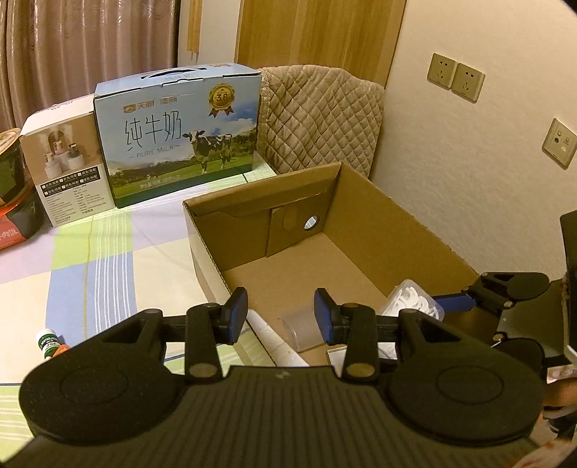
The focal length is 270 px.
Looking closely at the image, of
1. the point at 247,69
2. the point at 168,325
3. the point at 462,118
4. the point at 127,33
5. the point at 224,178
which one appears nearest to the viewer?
the point at 168,325

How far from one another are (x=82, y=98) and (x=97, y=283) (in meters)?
0.294

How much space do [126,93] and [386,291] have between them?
446 mm

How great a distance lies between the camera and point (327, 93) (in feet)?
1.915

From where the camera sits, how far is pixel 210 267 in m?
0.205

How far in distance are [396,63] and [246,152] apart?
0.573 metres

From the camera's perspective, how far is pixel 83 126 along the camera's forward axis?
0.281m

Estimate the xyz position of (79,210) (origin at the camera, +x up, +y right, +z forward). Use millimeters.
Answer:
(30, -335, 352)

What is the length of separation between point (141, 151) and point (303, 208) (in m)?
0.258

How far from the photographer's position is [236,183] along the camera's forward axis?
48.5 centimetres

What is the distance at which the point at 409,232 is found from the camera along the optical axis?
278 millimetres

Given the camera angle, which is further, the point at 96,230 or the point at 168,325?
the point at 96,230

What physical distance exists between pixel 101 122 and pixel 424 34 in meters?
0.797

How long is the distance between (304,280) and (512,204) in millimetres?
573

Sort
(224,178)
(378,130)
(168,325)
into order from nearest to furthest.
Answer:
(168,325)
(224,178)
(378,130)

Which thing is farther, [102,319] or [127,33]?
[127,33]

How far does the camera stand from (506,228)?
1.683 ft

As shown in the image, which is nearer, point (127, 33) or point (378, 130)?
point (378, 130)

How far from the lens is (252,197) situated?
0.921ft

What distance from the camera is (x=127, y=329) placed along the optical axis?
78mm

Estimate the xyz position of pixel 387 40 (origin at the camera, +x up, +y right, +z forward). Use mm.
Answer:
(540, 301, 595)

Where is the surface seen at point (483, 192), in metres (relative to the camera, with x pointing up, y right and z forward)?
(0.094, 0.522, 0.554)

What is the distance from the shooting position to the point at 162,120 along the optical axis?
0.349 meters
